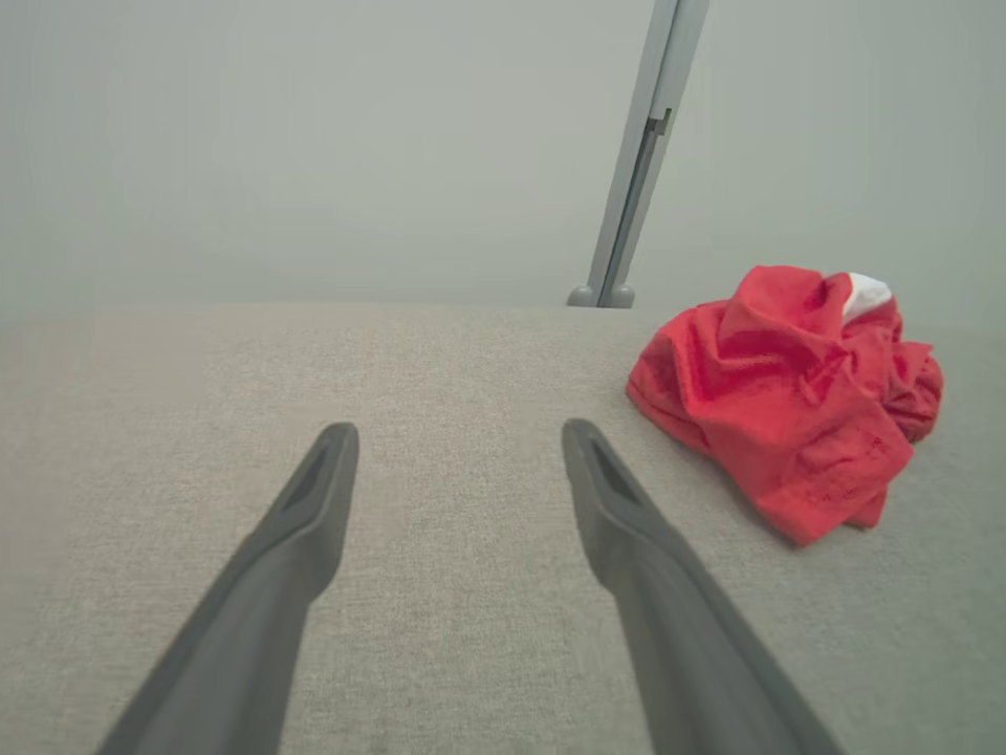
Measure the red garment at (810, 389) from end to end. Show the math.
Physical size ≈ 12.4 cm
Endpoints: (709, 302), (901, 468)
Apparent size = √((901 − 709)² + (468 − 302)²) = 254 px
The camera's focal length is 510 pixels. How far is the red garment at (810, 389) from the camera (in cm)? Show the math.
Distance from the camera = focal length × physical size / apparent size = 510 × 12.4 / 254 = 24.9 cm
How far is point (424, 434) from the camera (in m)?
0.294
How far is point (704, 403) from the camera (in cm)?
27.8
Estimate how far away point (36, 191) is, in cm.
64.3
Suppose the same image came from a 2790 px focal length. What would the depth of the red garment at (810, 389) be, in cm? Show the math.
Distance from the camera = focal length × physical size / apparent size = 2790 × 12.4 / 254 = 136.2 cm
